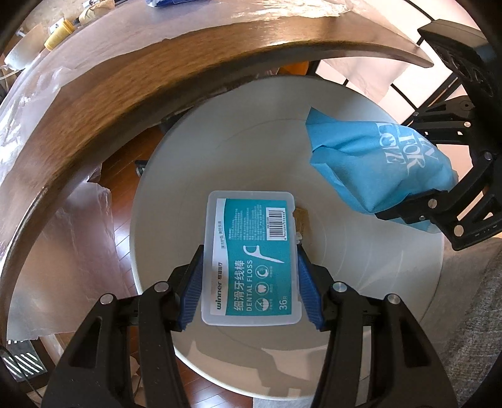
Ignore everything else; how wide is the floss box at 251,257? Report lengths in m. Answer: 0.050 metres.
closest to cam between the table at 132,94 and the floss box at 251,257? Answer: The table.
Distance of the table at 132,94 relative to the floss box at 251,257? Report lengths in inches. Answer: 3.6 inches.
